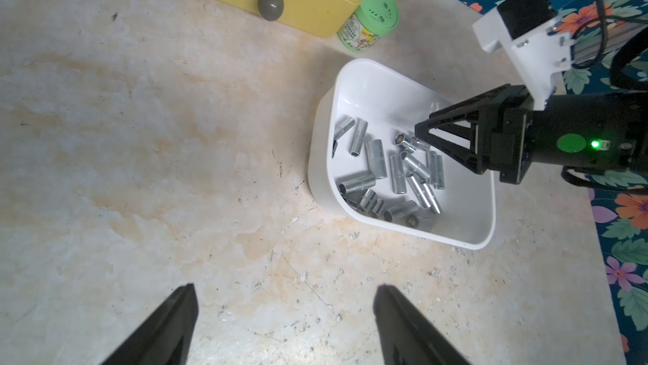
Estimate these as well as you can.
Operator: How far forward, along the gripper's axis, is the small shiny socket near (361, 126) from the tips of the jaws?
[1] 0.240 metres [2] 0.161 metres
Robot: 1
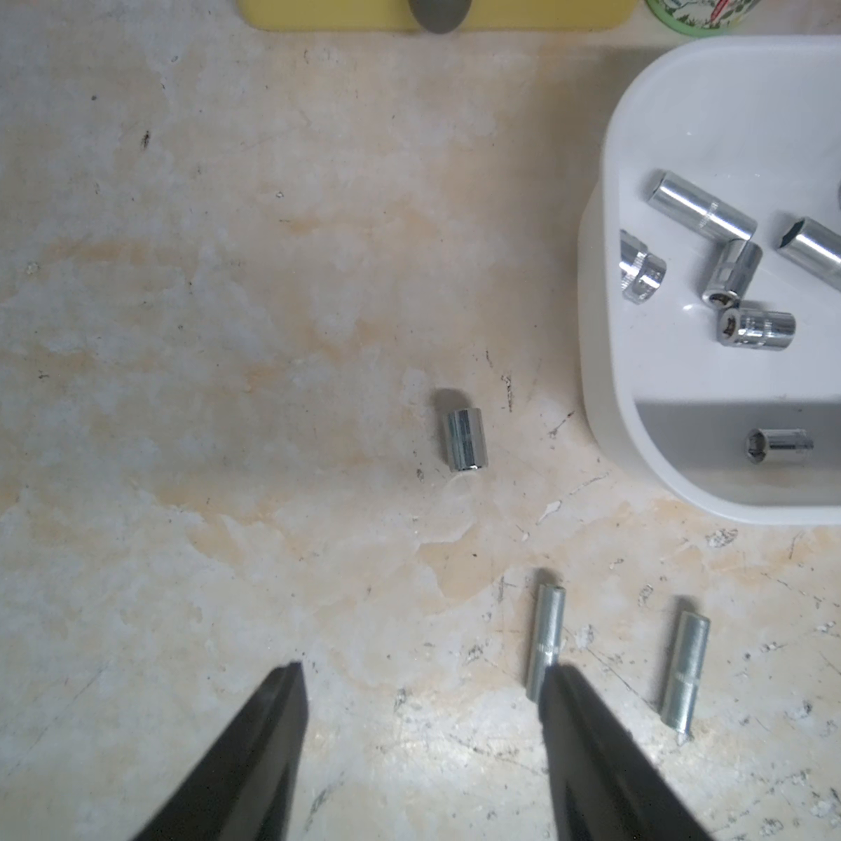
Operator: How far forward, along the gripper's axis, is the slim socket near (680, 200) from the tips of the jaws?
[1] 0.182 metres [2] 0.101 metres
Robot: 1
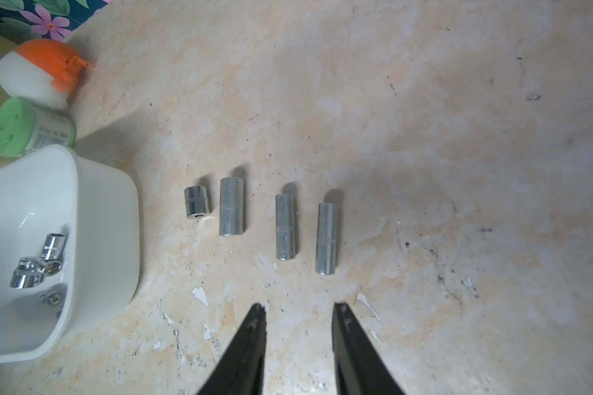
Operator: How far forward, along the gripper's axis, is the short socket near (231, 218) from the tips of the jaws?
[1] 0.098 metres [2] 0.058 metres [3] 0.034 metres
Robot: 1
